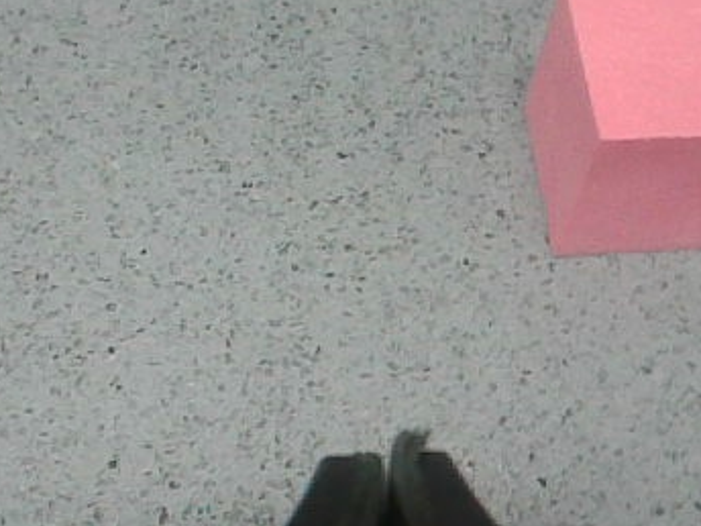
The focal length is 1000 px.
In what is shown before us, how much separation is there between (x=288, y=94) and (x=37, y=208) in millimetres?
86

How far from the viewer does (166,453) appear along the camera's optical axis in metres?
0.265

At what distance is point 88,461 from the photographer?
0.866 feet

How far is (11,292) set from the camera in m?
0.289

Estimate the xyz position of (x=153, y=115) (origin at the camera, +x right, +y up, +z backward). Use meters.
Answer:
(-0.062, 0.047, -0.322)

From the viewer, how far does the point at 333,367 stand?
27.9cm

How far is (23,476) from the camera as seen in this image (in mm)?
262

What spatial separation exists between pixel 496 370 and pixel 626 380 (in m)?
0.037

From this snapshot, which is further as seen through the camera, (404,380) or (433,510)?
(404,380)

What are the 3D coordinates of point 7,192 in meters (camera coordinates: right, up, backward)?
(-0.103, 0.021, -0.306)

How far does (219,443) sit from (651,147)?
13.7cm

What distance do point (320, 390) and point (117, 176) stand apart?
3.72 inches

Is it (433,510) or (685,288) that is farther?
(685,288)

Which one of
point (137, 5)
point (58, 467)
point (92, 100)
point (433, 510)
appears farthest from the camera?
point (137, 5)

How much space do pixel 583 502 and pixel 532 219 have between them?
0.089 m

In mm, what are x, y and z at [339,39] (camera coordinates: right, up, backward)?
(-4, 75, -339)

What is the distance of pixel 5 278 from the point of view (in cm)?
29.1

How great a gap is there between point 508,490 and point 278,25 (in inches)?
6.86

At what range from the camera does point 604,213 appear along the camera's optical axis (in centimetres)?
28.0

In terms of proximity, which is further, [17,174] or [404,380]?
[17,174]

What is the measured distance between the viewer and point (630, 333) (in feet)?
0.940

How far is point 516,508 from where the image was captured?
26.0cm

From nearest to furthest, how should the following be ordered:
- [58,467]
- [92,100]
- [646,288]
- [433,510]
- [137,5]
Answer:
[433,510] < [58,467] < [646,288] < [92,100] < [137,5]
